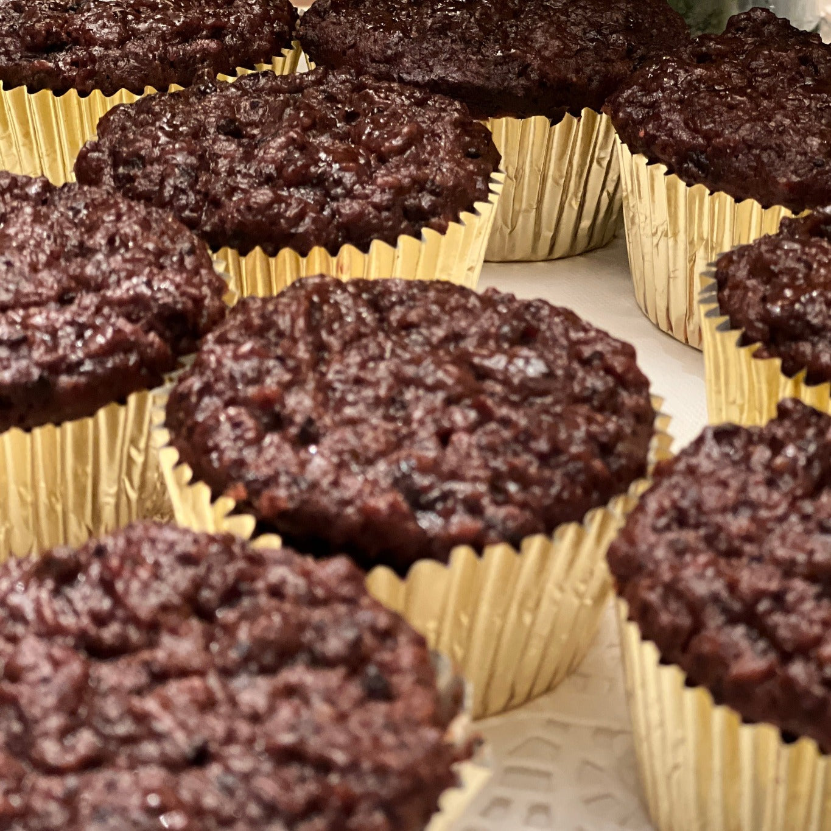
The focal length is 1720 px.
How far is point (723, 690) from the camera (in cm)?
20.8
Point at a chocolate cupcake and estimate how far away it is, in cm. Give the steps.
Position in the image: (417, 439)
Endpoints: (175, 386), (626, 489)
Apparent size = √((626 - 175)² + (489 - 386)²) = 463 px
Physical size ≈ 6.4 cm
Distance = focal length × physical size / apparent size = 1720 × 6.4 / 463 = 23.8 cm
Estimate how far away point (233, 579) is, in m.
0.210
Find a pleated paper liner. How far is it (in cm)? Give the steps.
Position in the image: (473, 592)
Endpoints: (175, 509), (598, 617)
Apparent size = √((598 - 175)² + (617 - 509)²) = 437 px
Physical size ≈ 6.1 cm
Distance = focal length × physical size / apparent size = 1720 × 6.1 / 437 = 24.0 cm
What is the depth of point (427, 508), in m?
0.228
